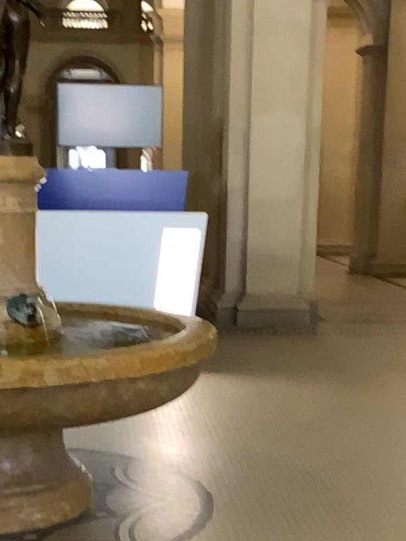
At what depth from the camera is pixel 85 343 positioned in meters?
4.43

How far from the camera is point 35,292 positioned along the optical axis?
4638 millimetres

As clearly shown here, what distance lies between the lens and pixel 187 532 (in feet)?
14.2

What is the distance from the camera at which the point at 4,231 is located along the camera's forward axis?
444cm
